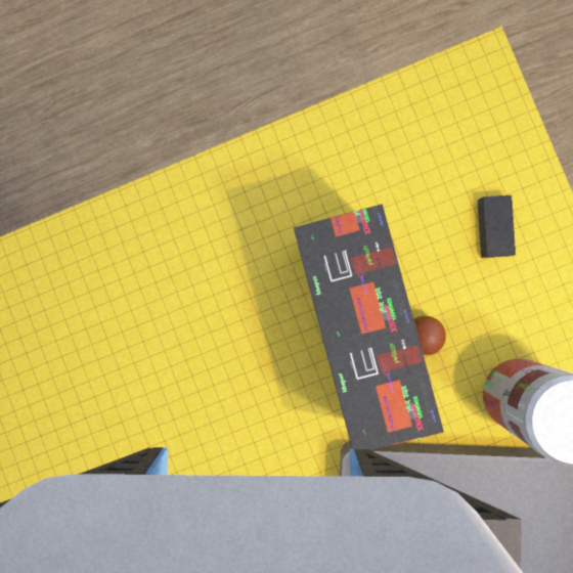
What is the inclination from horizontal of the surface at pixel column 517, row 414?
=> Approximately 90°
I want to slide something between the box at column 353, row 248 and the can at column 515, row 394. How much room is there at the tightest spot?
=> Approximately 68 millimetres
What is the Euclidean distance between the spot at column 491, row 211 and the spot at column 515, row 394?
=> Approximately 181 millimetres
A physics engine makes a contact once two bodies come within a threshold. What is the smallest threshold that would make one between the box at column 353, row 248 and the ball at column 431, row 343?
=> Approximately 4 millimetres
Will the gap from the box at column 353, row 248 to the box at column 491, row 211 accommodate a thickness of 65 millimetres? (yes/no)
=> Yes
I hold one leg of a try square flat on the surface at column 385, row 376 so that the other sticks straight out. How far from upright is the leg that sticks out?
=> Approximately 0°
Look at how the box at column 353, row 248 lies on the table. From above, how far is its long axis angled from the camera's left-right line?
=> Approximately 75°
